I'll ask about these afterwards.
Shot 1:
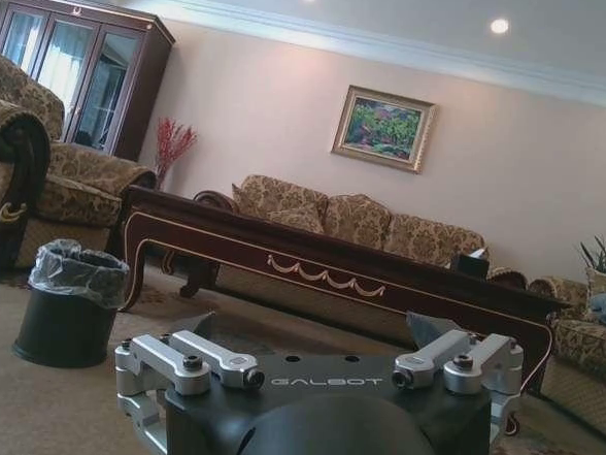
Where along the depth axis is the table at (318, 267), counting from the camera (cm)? The camera's distance to the table at (318, 267) comes out to 151 cm.
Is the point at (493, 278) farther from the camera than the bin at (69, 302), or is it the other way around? Between the point at (493, 278) and the bin at (69, 302), the more distant from the lens is the point at (493, 278).
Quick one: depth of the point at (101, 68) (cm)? The point at (101, 68) has a depth from the camera of 351 cm.
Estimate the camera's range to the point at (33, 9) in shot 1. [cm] The range from the camera to the point at (33, 9) in shot 1 is 355 cm.
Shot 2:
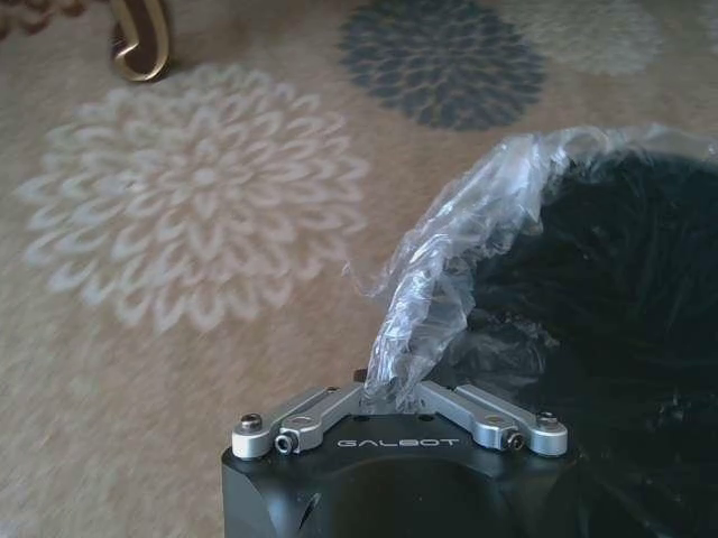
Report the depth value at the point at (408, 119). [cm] The estimated depth of the point at (408, 119) from the camera is 69 cm.
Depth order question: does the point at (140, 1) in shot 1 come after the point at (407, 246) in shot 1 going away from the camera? Yep
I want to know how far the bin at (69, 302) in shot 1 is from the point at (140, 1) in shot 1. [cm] The distance of the bin at (69, 302) in shot 1 from the point at (140, 1) in shot 1 is about 399 cm.
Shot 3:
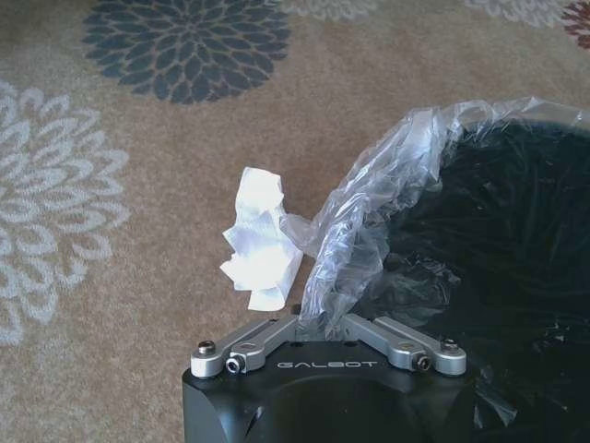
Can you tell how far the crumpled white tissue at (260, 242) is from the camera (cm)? The distance between the lens and the crumpled white tissue at (260, 242) is 44 cm.
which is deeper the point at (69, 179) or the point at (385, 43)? Comparing how far the point at (69, 179) and the point at (385, 43) are from the camera, the farther is the point at (385, 43).
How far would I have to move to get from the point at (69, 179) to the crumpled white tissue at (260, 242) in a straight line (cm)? Straight-line distance, the point at (69, 179) to the crumpled white tissue at (260, 242): 30 cm.
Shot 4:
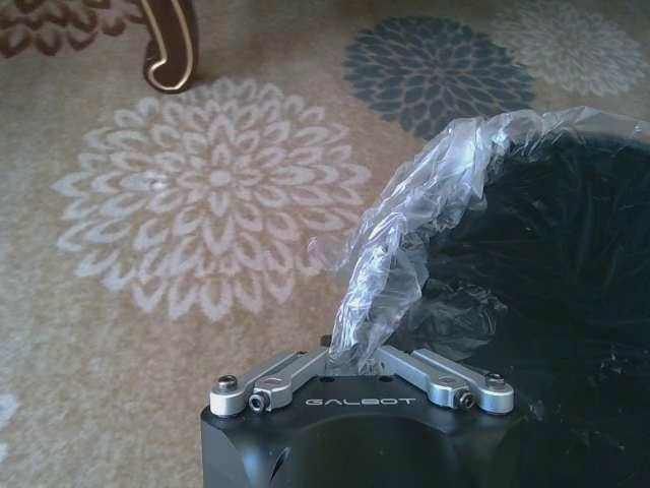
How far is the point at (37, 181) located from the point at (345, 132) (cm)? Taking depth into account, the point at (37, 181) and the point at (345, 132) are 46 cm apart.
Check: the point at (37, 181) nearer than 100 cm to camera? Yep
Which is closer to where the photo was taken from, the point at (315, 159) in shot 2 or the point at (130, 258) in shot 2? Looking at the point at (315, 159) in shot 2 and the point at (130, 258) in shot 2, what sits nearer the lens is the point at (130, 258) in shot 2.
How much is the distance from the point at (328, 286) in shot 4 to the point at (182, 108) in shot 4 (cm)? The Euclidean distance from the point at (328, 286) in shot 4 to the point at (182, 108) in shot 4 measures 39 cm.
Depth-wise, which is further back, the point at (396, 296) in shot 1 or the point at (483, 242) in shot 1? From the camera's viewpoint, the farther of the point at (396, 296) in shot 1 and the point at (483, 242) in shot 1 is the point at (483, 242) in shot 1.
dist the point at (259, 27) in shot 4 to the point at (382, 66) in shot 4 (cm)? The distance of the point at (259, 27) in shot 4 from the point at (382, 66) in shot 4 is about 25 cm.
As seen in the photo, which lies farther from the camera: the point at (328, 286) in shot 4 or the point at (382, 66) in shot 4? Between the point at (328, 286) in shot 4 and the point at (382, 66) in shot 4, the object deeper in the scene is the point at (382, 66) in shot 4.
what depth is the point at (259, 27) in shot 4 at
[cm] Looking through the camera, the point at (259, 27) in shot 4 is about 78 cm away.
